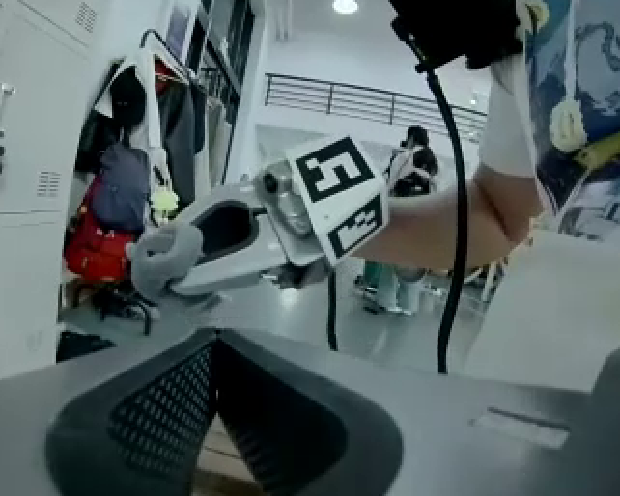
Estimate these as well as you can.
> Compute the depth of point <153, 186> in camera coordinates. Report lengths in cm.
approximately 103.7 centimeters
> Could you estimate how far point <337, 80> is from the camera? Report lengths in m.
approximately 4.555 meters
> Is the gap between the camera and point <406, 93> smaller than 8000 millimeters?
yes
